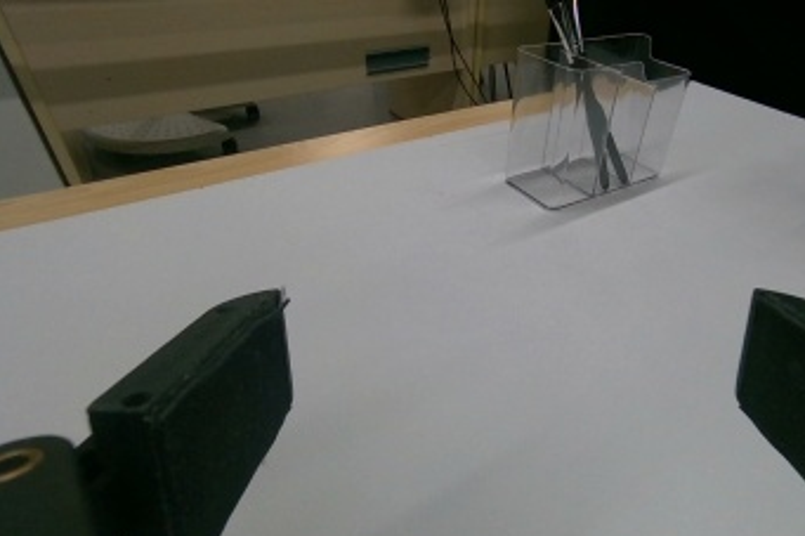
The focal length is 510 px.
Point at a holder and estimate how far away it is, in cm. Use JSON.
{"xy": [598, 102], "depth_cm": 34.4}
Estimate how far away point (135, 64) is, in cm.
118.6
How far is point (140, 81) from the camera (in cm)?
120.7
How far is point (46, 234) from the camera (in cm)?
32.9
